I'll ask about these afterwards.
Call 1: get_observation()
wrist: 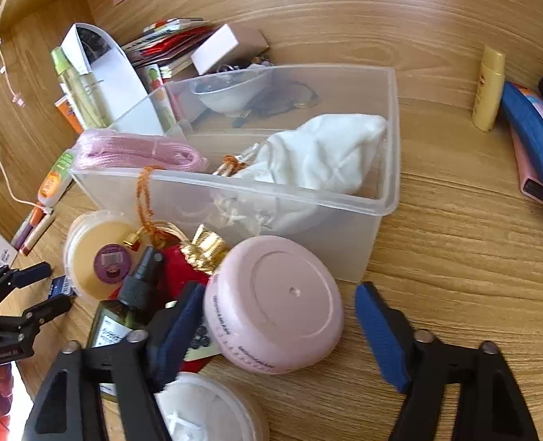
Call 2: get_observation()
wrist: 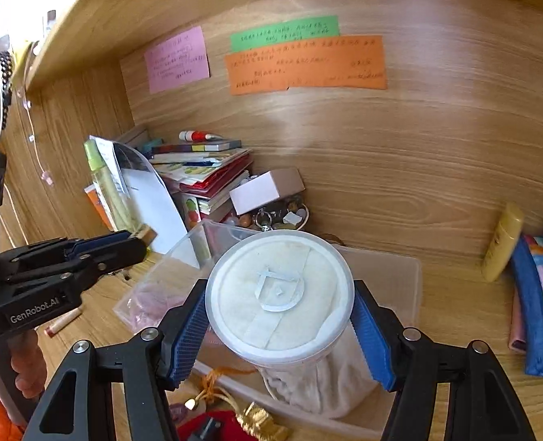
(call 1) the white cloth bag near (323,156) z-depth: 136 mm
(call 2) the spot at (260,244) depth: 118 mm
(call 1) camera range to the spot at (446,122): 220 mm
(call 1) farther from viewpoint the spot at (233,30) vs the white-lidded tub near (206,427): The spot at (233,30)
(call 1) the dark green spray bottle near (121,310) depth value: 110 mm
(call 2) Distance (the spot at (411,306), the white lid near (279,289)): 133 mm
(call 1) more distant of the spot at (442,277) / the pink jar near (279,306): The spot at (442,277)
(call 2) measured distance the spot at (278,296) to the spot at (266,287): 7 mm
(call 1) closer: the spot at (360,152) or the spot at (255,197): The spot at (255,197)
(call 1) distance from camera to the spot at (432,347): 62 mm
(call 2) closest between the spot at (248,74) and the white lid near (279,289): The white lid near (279,289)
